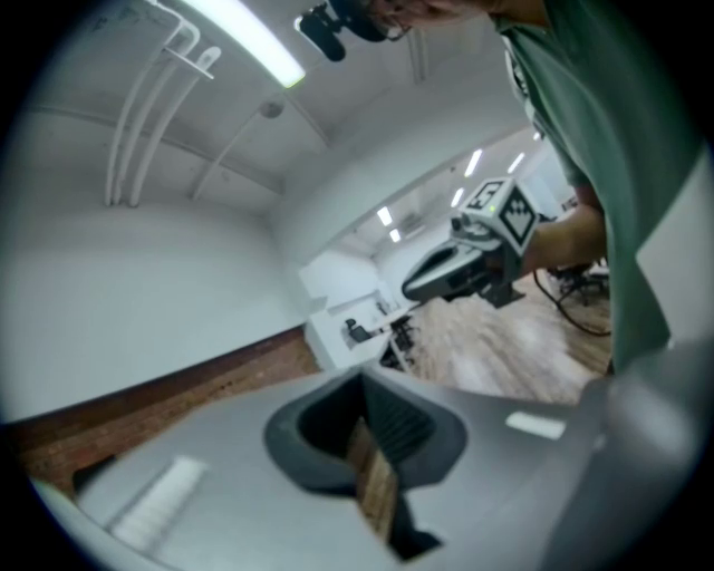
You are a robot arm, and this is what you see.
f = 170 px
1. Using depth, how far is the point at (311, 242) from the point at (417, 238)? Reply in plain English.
As the crow flies, the point at (311, 242) to the point at (417, 238) is 560 cm.
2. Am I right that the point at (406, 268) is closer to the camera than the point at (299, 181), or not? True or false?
false
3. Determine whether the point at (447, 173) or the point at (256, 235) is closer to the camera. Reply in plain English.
In this photo, of the point at (447, 173) and the point at (256, 235), the one closer to the camera is the point at (256, 235).
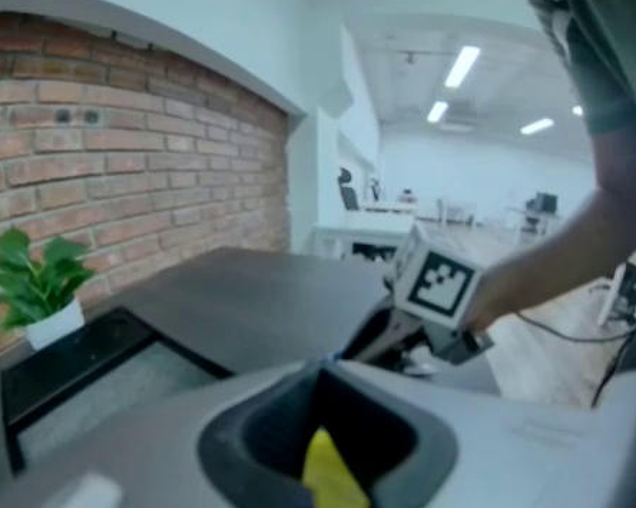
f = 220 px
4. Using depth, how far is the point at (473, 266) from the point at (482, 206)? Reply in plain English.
As the crow flies, the point at (473, 266) to the point at (482, 206) is 683 cm.
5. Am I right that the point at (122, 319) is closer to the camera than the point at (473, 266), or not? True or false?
false
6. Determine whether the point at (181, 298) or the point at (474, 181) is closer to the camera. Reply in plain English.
In this photo, of the point at (181, 298) and the point at (474, 181), the one closer to the camera is the point at (181, 298).
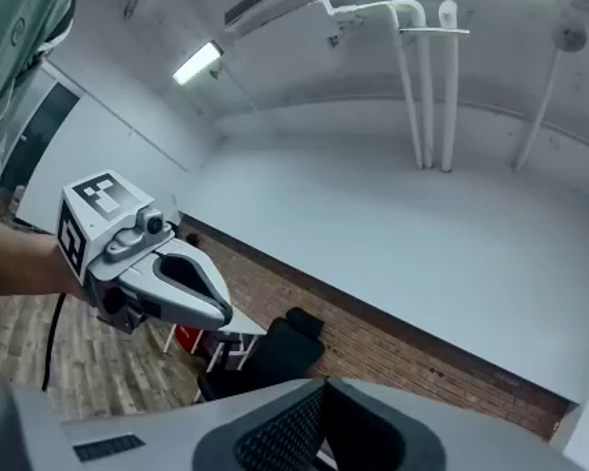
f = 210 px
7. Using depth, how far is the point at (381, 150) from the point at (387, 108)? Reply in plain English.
As the crow flies, the point at (381, 150) to the point at (387, 108) is 43 cm.
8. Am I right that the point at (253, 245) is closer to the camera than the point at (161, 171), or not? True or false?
true
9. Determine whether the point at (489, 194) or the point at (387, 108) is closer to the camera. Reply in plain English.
In this photo, of the point at (489, 194) and the point at (387, 108), the one closer to the camera is the point at (489, 194).
